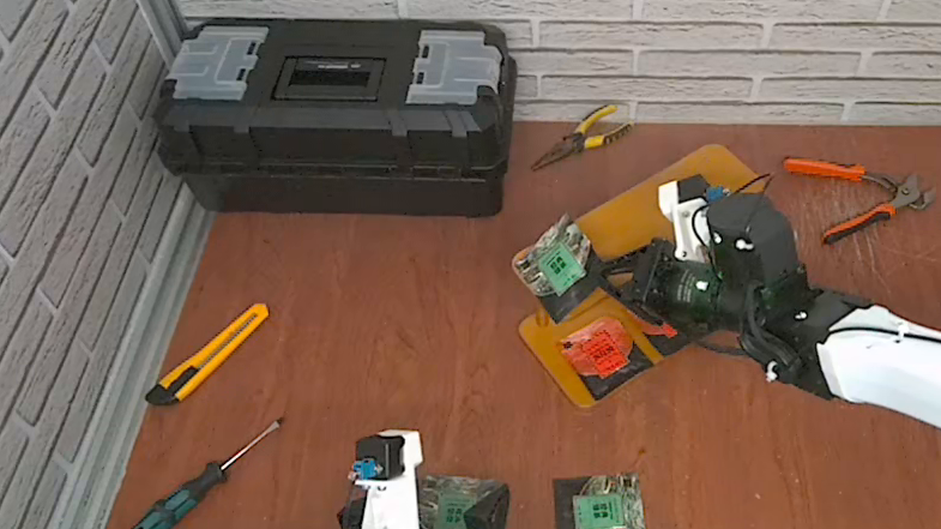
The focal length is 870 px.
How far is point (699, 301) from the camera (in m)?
0.770
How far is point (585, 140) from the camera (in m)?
1.203
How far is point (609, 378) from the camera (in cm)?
96.8
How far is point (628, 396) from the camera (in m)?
0.970
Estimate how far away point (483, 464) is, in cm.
92.1
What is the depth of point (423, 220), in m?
1.124
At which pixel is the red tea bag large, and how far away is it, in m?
(601, 352), 0.988 m
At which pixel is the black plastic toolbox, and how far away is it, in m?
(301, 121), 0.997 m
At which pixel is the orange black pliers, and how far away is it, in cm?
(910, 192), 114.5 cm
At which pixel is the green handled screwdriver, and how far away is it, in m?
(168, 509), 0.862 m
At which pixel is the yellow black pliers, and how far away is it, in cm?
(577, 140), 120.3 cm
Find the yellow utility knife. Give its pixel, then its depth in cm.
(175, 385), 95.7 cm
